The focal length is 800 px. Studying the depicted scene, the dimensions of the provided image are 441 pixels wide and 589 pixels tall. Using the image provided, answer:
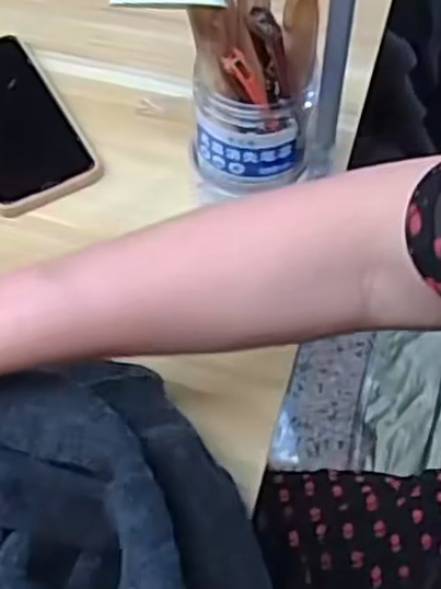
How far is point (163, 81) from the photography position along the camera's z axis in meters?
0.594

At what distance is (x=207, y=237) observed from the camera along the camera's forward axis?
1.148 ft

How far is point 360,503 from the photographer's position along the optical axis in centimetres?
56.4

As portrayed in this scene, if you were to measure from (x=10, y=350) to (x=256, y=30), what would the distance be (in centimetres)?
19.3

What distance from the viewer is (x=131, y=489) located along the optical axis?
13.30 inches

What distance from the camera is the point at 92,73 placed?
1.967 feet

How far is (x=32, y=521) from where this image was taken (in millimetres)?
365

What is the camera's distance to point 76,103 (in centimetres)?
57.9

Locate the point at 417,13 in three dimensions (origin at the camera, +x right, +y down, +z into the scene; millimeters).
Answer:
(315, -450, 1272)

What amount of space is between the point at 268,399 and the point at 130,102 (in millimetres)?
250

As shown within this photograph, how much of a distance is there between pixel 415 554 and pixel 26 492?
0.904 ft

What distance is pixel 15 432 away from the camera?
1.154 feet

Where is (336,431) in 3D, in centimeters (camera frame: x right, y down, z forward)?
(17.1, 20.2, 119.6)

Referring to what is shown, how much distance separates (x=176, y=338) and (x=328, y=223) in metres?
0.085

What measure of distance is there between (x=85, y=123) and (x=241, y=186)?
0.154 meters

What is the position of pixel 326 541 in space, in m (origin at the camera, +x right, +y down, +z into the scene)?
(0.072, 0.167, 0.552)

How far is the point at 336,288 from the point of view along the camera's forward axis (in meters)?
0.358

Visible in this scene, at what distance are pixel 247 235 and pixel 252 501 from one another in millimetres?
167
